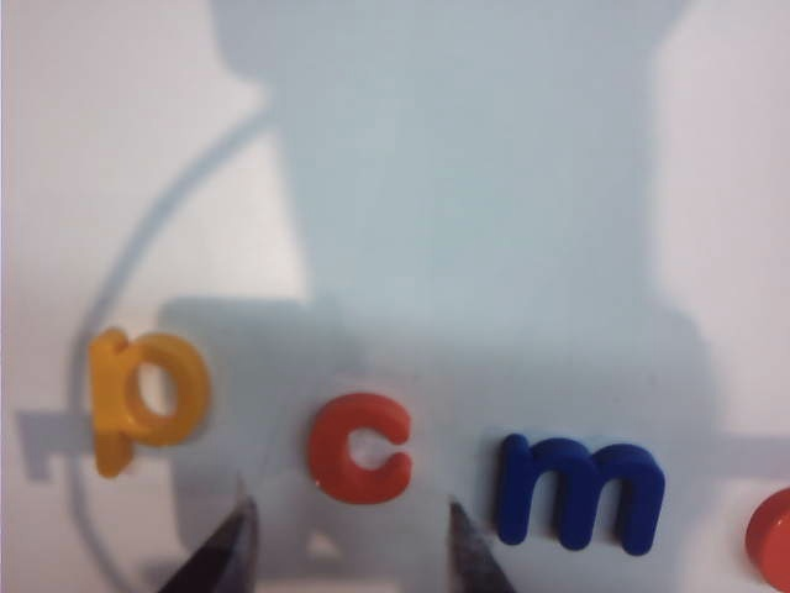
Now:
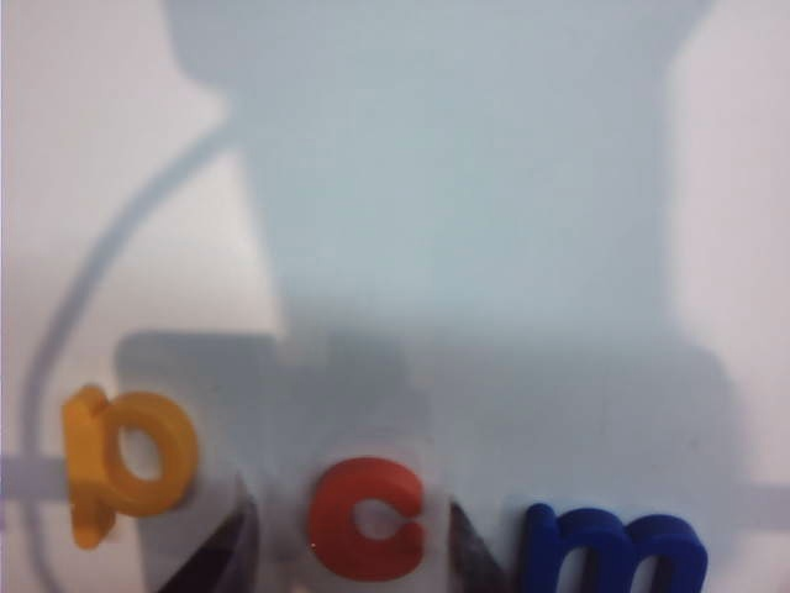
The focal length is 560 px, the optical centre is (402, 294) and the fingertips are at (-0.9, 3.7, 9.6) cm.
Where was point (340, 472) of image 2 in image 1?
[336, 406]
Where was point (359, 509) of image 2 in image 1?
[353, 438]
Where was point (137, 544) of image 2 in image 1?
[153, 470]
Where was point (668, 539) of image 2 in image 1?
[629, 464]
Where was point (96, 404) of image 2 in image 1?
[120, 344]
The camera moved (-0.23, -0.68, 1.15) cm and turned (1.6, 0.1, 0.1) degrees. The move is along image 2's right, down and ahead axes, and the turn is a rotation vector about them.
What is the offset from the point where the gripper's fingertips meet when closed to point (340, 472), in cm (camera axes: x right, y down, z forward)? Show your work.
Same point in image 1: (336, 406)
Lens distortion: small
With the camera's turn undone = (336, 406) rotated by (-1.6, -0.1, -0.1) degrees = (335, 423)
Disparity in y = 423 - 472 = -49 px
Pixels from centre = 423 - 294 = 129 px
Depth = (focal length * move down - pixels from centre * move ahead) / disparity = (560 * (-0.68) - 129 * 1.15) / (-49) = (-380.8 - 148.35) / (-49) = -529.15 / (-49) = 10.8 cm
Right of the camera = (x - centre x) * depth / focal length = (340 - 402) * 10.8 / 560 = -1.2 cm
Down from the camera = (y - centre y) * depth / focal length = (472 - 294) * 10.8 / 560 = 3.4 cm
Offset = (right, down, depth) - fingertips = (-1.2, 3.4, 10.8) - (-0.9, 3.7, 9.6) = (-0.3, -0.3, 1.2) cm
Is that point where the fingertips would close? maybe
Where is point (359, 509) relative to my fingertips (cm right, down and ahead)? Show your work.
Same point in image 1: (353, 438)
Lens distortion: small
With the camera's turn undone = (353, 438) rotated by (-1.6, -0.1, -0.1) degrees = (352, 455)
Disparity in y = 455 - 509 = -54 px
Pixels from centre = 455 - 294 = 161 px
Depth = (focal length * move down - pixels from centre * move ahead) / disparity = (560 * (-0.68) - 161 * 1.15) / (-54) = (-380.8 - 185.15) / (-54) = -565.95 / (-54) = 10.5 cm
Right of the camera = (x - centre x) * depth / focal length = (359 - 402) * 10.5 / 560 = -0.8 cm
Down from the camera = (y - centre y) * depth / focal length = (509 - 294) * 10.5 / 560 = 4.0 cm
Offset = (right, down, depth) - fingertips = (-0.8, 4.0, 10.5) - (-0.9, 3.7, 9.6) = (0.1, 0.3, 0.9) cm
Is that point where the fingertips would close? maybe
